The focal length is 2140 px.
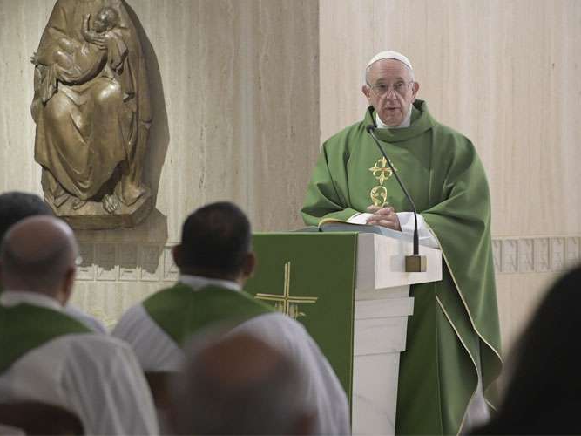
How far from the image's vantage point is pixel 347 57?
14474 mm

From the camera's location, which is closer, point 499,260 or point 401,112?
point 401,112

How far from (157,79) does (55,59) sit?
0.75 m

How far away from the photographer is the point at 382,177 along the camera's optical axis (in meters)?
11.1

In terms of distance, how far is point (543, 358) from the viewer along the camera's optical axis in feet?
11.7

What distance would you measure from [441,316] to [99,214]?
548 cm

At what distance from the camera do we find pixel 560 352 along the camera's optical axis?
11.6 ft

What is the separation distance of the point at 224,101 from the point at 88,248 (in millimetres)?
1702

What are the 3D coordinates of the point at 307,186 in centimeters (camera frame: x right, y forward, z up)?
(11, 1434, 21)

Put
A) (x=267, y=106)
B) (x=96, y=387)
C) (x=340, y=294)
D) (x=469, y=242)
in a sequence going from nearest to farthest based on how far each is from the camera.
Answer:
(x=96, y=387) < (x=340, y=294) < (x=469, y=242) < (x=267, y=106)

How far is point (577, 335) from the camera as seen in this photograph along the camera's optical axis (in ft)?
11.6

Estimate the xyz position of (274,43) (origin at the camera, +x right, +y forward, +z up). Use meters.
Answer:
(-0.11, 14.49, 1.18)

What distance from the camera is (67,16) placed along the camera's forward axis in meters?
15.5

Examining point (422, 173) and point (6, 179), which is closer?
point (422, 173)

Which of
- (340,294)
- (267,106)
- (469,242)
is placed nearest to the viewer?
(340,294)

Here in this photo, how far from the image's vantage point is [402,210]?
1111 centimetres

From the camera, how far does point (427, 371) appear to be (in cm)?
1009

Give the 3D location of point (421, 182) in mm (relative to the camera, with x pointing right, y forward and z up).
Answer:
(679, 11097, 183)

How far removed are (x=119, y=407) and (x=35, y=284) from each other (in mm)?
351

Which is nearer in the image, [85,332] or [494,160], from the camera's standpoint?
[85,332]

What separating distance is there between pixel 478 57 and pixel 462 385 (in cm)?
619

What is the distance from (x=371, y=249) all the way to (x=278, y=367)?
530cm

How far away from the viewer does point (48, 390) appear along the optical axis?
467 cm
